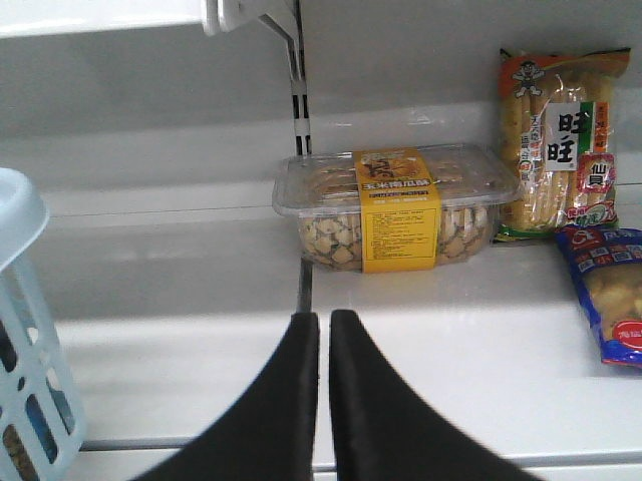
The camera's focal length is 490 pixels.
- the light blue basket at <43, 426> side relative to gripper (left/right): Left
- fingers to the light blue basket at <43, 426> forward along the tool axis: 11.7 cm
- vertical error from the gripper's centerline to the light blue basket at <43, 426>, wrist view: 13.3 cm down
